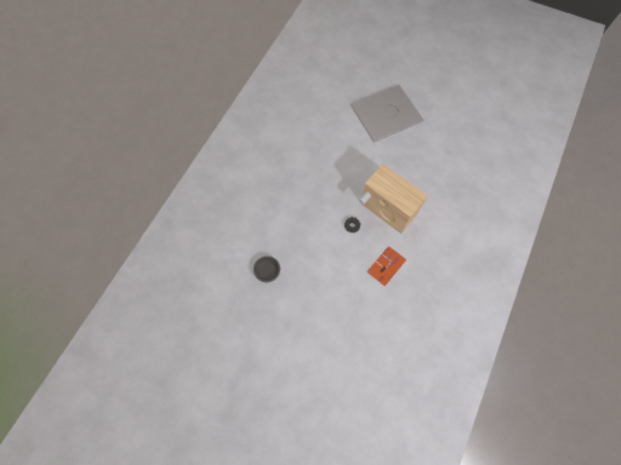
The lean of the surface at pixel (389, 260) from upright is 90°.
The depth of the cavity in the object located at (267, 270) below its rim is 1.6 cm.
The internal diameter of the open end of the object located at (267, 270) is 5.5 cm.
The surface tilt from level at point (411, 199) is 0°.
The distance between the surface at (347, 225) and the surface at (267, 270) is 22.0 cm.
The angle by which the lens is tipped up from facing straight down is 21°.
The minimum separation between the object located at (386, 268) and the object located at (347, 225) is 7.9 cm.
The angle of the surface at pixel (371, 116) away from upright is 90°.
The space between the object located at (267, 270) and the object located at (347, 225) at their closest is 18.2 cm.
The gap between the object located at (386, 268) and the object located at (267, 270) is 20.3 cm.
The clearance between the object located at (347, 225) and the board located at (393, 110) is 22.6 cm.
